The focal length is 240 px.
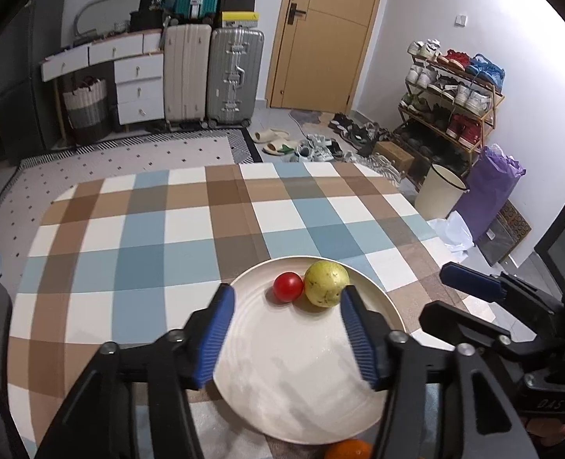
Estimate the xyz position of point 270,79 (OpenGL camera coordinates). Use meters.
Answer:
(-0.117, 1.343, -1.861)

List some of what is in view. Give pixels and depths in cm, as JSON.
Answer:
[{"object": "checked desk", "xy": [145, 232], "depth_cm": 28.5}, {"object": "yellow-green guava", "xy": [327, 284], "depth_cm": 22.0}, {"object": "small red tomato", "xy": [288, 287], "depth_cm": 23.3}, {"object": "cream plate", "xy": [376, 295], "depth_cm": 25.0}]

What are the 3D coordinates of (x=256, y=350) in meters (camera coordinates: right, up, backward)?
(-0.025, -0.114, -0.206)

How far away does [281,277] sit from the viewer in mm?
238

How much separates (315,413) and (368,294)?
14.4 centimetres

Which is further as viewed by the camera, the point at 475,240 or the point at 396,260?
the point at 475,240

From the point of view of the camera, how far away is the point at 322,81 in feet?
6.56

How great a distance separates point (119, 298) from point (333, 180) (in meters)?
0.40

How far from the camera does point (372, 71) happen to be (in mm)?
1912

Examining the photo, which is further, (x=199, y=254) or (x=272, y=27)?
(x=272, y=27)

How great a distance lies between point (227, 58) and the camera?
1224 millimetres

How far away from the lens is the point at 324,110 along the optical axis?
2.25 meters

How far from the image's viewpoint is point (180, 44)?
3.471ft

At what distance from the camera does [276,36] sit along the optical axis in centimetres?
155.8

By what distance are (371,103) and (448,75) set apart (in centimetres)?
107.6

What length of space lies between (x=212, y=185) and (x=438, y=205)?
118.6cm

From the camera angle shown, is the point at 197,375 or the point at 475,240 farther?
the point at 475,240

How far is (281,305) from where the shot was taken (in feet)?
0.80
